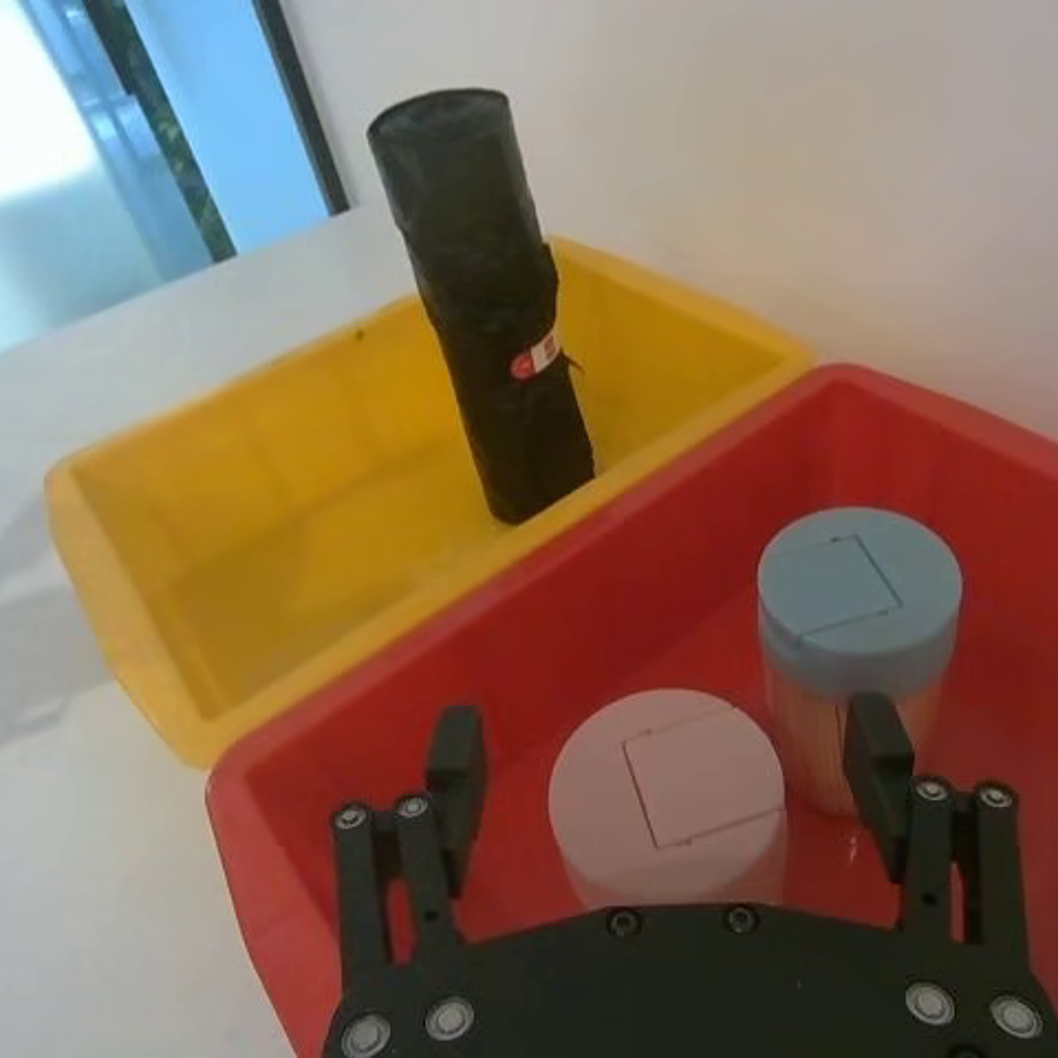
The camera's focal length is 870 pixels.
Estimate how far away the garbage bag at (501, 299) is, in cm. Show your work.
True size: about 4.8 cm
Opposite edges: (429, 323), (559, 280)
Size in the image = sqrt((559 - 429)^2 + (323 - 280)^2) = 137 px
Distance = focal length * true size / size in the image = 870 * 4.8 / 137 = 30.5 cm
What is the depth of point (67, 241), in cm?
208.7
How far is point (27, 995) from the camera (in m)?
0.254
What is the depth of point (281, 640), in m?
0.341
